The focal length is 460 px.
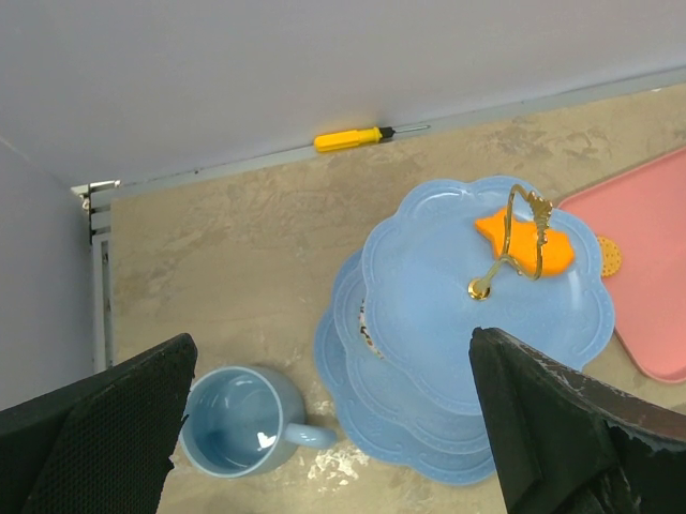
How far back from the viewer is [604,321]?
0.884 ft

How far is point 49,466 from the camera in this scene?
0.081m

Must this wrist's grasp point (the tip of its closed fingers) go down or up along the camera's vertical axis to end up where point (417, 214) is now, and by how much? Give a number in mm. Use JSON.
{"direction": "up", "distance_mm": 55}

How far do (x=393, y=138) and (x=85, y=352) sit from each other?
0.447 meters

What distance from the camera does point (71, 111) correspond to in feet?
1.548

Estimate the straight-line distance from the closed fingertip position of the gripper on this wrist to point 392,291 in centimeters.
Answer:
14.6

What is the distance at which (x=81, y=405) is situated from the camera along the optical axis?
90 mm

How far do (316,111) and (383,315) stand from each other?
1.095 ft

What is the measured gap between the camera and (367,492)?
0.442m

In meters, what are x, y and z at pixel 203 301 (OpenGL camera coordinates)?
(-0.155, -0.050, -0.519)

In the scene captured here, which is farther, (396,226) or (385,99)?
(385,99)

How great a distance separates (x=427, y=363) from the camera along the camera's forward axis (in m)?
0.267

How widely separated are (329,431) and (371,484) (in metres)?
0.083

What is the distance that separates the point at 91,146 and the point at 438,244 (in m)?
0.422

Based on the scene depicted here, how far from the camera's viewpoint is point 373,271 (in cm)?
29.7

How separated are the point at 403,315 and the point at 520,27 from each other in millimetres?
368

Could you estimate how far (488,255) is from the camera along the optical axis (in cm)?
30.1

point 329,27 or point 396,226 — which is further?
point 329,27

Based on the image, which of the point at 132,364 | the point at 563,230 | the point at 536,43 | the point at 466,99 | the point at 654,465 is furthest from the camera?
the point at 466,99

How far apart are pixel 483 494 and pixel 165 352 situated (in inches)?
16.10

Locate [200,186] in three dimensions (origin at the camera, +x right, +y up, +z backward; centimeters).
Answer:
(-17.3, 8.5, -57.0)

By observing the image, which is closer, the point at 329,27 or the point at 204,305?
the point at 329,27

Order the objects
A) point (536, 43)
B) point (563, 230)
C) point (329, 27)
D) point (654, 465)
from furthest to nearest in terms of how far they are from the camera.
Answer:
1. point (536, 43)
2. point (329, 27)
3. point (563, 230)
4. point (654, 465)

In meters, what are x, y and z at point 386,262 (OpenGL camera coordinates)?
(0.029, -0.004, -0.299)

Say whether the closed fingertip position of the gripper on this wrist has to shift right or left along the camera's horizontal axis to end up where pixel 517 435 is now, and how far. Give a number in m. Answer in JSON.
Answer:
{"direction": "right", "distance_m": 0.045}

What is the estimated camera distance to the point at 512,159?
549mm

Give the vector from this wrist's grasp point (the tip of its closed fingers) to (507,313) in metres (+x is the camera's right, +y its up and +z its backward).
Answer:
(0.105, -0.009, -0.139)
